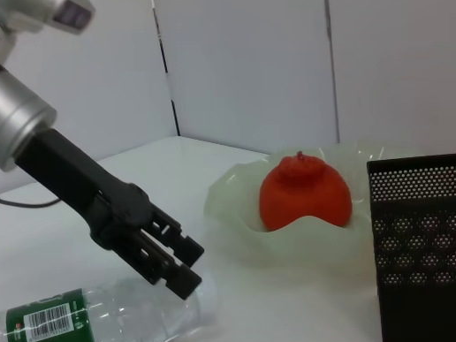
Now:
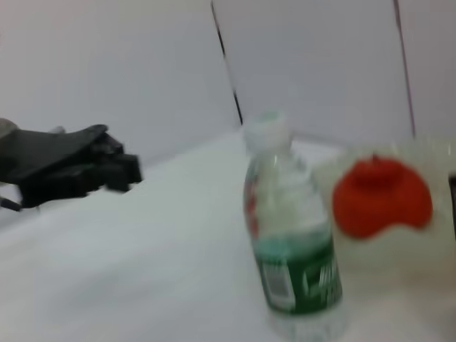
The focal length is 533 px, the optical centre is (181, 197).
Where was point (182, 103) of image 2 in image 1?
[119, 107]
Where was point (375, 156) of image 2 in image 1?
[299, 153]
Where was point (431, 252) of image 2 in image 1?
[348, 244]
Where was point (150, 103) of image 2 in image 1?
[87, 103]
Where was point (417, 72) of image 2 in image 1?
[343, 83]
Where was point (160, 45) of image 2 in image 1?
[100, 46]
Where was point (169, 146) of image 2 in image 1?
[103, 148]
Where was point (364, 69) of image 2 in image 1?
[295, 79]
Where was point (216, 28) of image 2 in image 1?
[158, 36]
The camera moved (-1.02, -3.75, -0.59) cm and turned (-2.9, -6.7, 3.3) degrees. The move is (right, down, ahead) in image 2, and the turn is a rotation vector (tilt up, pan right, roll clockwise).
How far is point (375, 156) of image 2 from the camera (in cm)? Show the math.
Same point in image 1: (299, 153)
Lens distortion: small
With the camera's turn undone = (299, 153) rotated by (2.9, 6.7, -3.3) degrees = (364, 115)
Shift in y = 115 - 156 = -41 px
Pixels from centre = 115 - 197 = -82 px
Depth = (focal length * move down - pixels from centre * move ahead) / shift = (533 * (-3.75) - (-82) * (-0.59)) / (-41) = (-1998.75 - 48.38) / (-41) = -2047.13 / (-41) = 49.9 cm
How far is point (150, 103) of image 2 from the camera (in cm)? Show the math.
Same point in image 1: (87, 103)
Lens distortion: small
With the camera's turn undone = (87, 103) rotated by (2.9, 6.7, -3.3) degrees = (144, 80)
Shift in y = 80 - 103 = -23 px
Pixels from centre = 80 - 197 = -117 px
Depth = (focal length * move down - pixels from centre * move ahead) / shift = (533 * (-3.75) - (-117) * (-0.59)) / (-23) = (-1998.75 - 69.03) / (-23) = -2067.78 / (-23) = 89.9 cm
